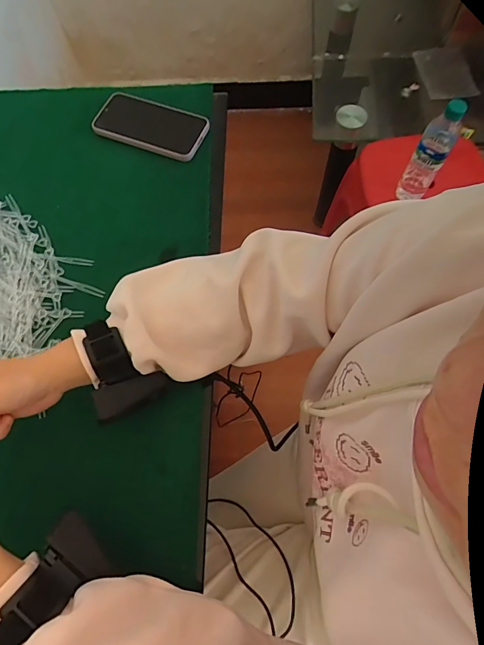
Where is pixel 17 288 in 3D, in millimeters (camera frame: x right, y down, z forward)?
(-270, -41, 476)

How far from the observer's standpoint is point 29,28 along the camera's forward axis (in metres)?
1.251

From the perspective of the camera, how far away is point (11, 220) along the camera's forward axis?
518 mm

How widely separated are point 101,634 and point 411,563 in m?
0.218

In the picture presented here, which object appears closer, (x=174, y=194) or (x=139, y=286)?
(x=139, y=286)

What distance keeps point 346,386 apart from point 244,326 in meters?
0.122

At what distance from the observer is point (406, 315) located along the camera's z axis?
0.934ft

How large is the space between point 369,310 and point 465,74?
3.214 ft

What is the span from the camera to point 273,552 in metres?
0.519

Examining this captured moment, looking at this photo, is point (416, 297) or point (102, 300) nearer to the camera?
point (416, 297)

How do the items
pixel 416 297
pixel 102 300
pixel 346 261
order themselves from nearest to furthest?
1. pixel 416 297
2. pixel 346 261
3. pixel 102 300

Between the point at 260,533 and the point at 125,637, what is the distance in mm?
286

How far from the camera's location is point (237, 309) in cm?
40.2

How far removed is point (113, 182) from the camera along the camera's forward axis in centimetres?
52.0

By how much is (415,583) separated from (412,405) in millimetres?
102

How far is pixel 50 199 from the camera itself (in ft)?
1.725

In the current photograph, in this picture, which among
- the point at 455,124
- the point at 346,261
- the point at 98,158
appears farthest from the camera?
the point at 455,124

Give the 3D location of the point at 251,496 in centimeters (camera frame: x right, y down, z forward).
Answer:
(1.4, 26.4, 59.9)

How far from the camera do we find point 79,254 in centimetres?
50.4

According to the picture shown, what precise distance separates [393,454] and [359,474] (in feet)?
0.147

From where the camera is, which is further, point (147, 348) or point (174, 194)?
point (174, 194)

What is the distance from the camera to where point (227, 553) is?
1.716 ft

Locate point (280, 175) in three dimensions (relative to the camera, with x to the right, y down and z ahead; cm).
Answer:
(14.6, -56.2, 151.5)
